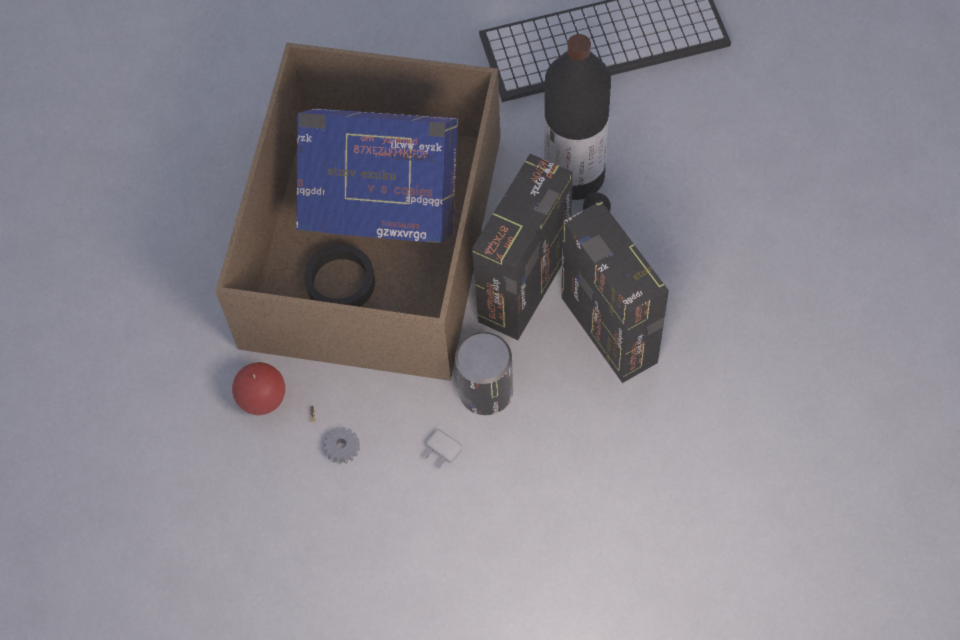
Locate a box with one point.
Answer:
[376,175]

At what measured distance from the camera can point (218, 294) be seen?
2065mm

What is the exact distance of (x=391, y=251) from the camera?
7.443 ft

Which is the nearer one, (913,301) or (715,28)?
(913,301)

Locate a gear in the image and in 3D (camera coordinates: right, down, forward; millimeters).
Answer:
[341,452], at (-183, 175, 2117)

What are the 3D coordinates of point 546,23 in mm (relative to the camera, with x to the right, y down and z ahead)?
(101, -450, 2425)

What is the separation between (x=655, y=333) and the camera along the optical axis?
82.02 inches

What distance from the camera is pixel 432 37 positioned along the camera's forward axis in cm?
244.2

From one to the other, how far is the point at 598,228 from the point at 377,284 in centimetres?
36.8

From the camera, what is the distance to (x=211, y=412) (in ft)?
7.11

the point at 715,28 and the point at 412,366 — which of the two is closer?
the point at 412,366

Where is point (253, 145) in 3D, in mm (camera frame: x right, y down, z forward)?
(-335, -258, 2363)

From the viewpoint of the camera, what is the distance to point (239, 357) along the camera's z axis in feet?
7.23

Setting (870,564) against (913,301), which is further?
(913,301)

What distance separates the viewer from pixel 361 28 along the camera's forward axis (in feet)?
8.05

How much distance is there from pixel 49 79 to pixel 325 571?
906 millimetres

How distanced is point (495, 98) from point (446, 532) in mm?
606

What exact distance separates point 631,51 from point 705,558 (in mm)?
791

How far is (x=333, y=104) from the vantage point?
234.1 centimetres
